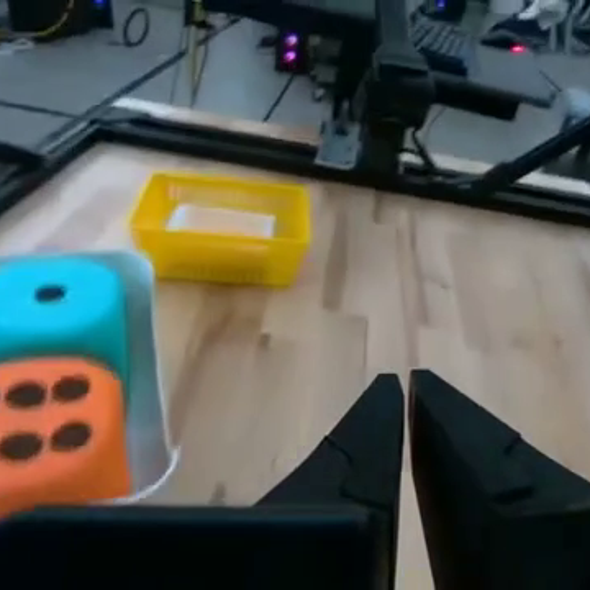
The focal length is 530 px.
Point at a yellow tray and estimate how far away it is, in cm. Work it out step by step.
Pixel: (218, 254)
Edge pixels: (128, 222), (309, 235)
Span in the image = √((309 - 128)² + (235 - 222)²) = 181 px
Physical span ≈ 15.4 cm
Depth = focal length × physical span / span in the image = 530 × 15.4 / 181 = 45.1 cm
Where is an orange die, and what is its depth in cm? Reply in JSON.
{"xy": [20, 435], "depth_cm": 22.7}
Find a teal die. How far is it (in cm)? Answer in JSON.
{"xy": [46, 312], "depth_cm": 28.7}
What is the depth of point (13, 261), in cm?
32.3
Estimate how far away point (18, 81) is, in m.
3.19
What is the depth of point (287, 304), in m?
0.47
